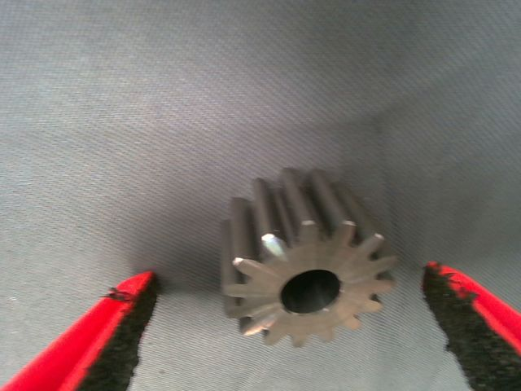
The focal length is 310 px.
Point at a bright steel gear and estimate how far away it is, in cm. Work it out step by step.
Location: (288, 274)
Edge pixels: (227, 314), (362, 210)
Size in the image = sqrt((362 - 227)^2 + (314 - 210)^2) = 170 px
Actual size: about 4.3 cm
Depth = focal length * actual size / size in the image = 310 * 4.3 / 170 = 7.8 cm
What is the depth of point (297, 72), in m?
0.075
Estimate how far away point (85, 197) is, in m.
0.083
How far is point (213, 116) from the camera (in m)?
0.077
